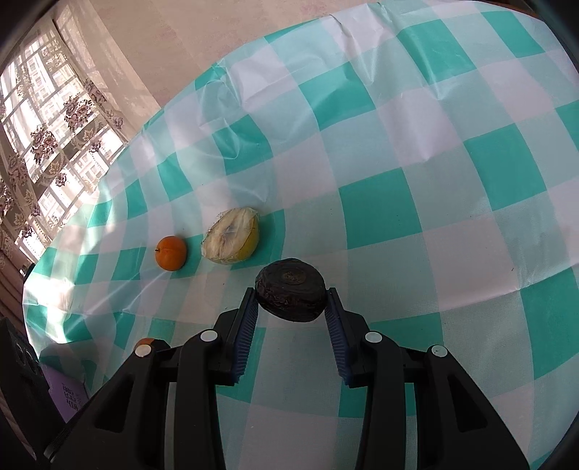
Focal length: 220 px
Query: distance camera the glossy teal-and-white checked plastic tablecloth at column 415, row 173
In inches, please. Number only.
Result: 5.7
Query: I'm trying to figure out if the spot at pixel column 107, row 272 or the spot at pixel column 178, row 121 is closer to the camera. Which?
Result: spot at pixel column 178, row 121
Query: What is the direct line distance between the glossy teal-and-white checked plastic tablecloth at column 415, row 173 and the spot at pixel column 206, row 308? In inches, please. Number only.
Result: 8.4
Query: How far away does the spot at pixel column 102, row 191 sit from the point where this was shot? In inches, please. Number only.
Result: 12.8
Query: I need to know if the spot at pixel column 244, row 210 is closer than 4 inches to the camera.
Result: No.
